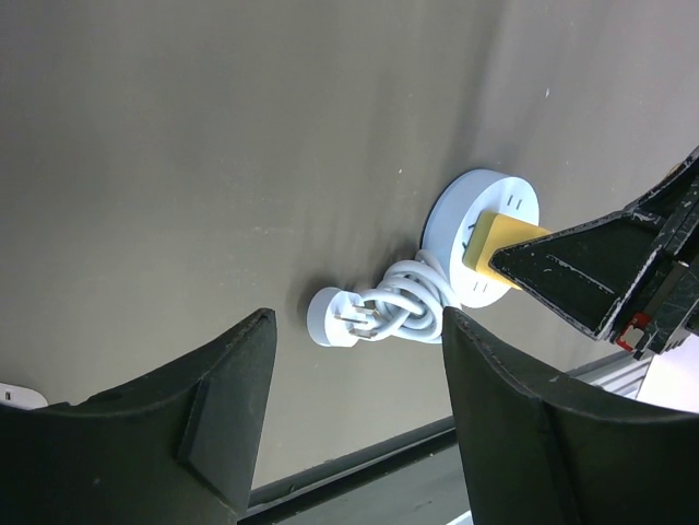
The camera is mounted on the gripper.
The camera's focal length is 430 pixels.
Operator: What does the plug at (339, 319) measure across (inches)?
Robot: 1.7 inches, roughly.
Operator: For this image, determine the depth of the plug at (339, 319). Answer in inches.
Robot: The depth is 9.9 inches.
